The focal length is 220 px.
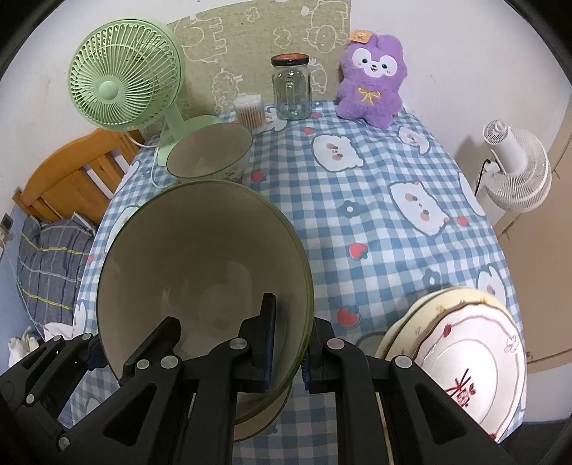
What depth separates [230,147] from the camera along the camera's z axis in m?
0.30

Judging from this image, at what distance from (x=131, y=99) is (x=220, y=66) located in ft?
0.80

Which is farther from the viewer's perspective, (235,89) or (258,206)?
(235,89)

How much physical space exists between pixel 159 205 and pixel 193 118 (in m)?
0.44

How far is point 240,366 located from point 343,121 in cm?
46.7

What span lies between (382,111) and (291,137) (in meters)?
0.19

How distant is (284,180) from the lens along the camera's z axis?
31.5cm

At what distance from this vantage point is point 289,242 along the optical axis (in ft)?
0.32

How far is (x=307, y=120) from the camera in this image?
401mm

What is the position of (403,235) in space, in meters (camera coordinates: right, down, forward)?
(0.150, -0.013, 0.250)

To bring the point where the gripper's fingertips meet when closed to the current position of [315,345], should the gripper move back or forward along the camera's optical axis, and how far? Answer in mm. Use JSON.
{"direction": "back", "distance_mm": 52}

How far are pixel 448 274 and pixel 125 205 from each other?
1.745ft

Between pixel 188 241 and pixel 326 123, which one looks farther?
pixel 326 123

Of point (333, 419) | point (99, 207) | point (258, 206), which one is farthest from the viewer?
point (99, 207)

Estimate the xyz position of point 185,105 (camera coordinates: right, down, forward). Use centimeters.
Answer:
(-24.3, -34.4, 42.1)

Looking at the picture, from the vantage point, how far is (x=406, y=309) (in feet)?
0.66

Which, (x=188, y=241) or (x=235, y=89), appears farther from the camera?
(x=235, y=89)

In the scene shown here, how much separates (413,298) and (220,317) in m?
0.20

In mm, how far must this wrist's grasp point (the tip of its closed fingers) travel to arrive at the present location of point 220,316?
49

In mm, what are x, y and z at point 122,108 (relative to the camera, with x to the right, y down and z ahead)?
(-244, -206, 214)

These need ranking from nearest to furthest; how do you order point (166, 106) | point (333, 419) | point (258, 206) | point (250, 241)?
point (258, 206)
point (250, 241)
point (333, 419)
point (166, 106)

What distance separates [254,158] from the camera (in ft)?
1.14

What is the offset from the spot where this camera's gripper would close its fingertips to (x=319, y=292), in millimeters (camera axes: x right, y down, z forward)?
(36, 13, 99)

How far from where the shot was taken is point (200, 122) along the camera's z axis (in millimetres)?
410

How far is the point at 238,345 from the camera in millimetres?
77

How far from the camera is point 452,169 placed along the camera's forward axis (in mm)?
303

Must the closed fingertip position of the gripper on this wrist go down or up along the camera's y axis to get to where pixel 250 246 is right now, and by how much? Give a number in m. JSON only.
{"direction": "up", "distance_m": 0.036}
